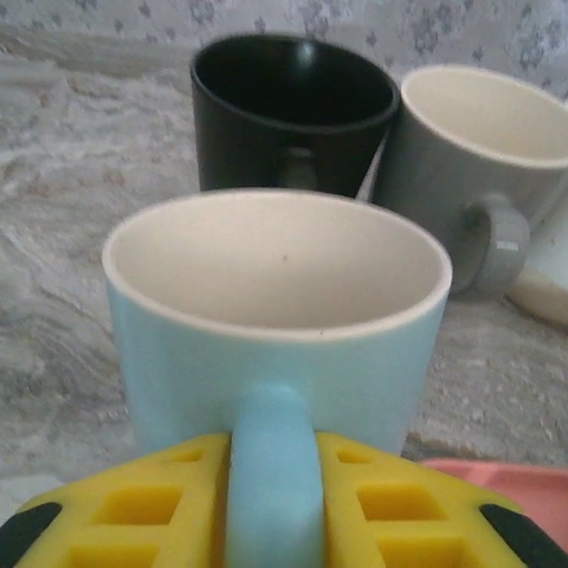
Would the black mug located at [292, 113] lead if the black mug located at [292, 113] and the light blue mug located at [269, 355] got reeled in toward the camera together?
no
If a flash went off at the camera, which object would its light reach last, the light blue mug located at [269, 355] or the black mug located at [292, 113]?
the black mug
